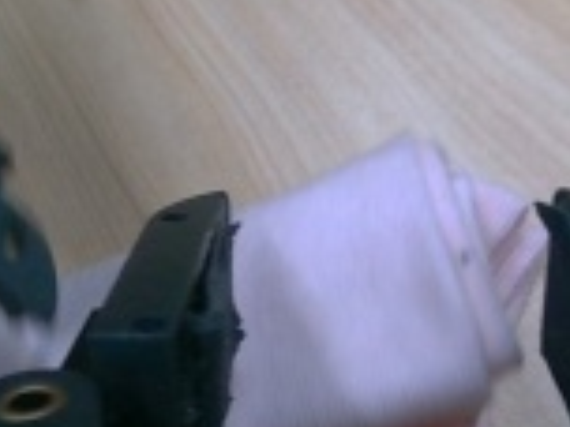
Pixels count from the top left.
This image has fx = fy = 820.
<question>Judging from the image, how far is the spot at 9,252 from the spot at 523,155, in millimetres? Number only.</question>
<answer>105</answer>
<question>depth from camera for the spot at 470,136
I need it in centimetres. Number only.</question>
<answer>17</answer>
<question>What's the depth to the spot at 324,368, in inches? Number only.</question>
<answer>4</answer>
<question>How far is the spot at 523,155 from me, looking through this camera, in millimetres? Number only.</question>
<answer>164</answer>
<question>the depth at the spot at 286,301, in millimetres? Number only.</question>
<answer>96</answer>
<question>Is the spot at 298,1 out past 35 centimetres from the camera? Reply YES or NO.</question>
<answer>NO</answer>
